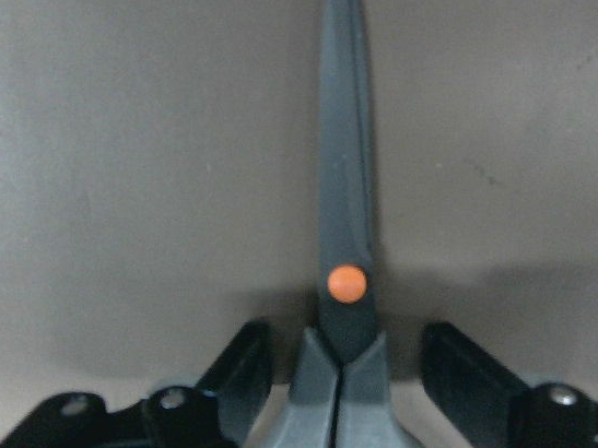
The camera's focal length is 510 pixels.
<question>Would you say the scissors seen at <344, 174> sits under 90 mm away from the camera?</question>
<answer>no</answer>
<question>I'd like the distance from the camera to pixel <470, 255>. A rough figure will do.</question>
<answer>about 139 mm</answer>
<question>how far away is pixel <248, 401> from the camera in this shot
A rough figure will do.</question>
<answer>about 123 mm</answer>
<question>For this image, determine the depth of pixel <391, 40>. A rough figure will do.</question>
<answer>about 126 mm</answer>
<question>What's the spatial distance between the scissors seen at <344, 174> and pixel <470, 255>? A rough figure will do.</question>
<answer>about 42 mm</answer>
